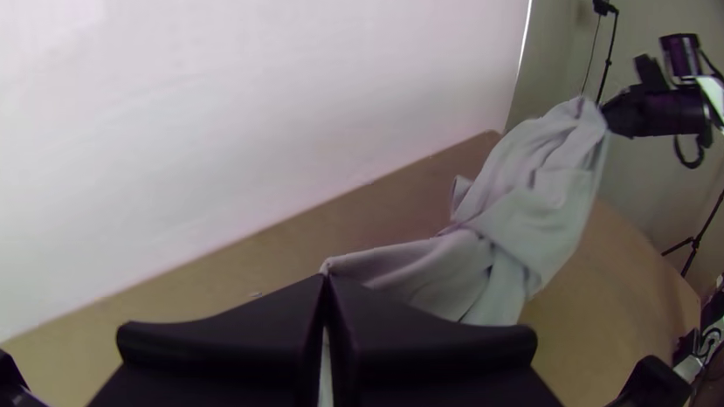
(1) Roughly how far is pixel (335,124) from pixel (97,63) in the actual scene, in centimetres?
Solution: 32.4
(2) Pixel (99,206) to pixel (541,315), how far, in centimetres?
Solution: 55.2
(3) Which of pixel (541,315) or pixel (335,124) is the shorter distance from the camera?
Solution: pixel (541,315)
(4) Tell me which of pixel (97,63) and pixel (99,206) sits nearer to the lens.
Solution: pixel (97,63)
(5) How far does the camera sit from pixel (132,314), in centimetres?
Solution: 26.8
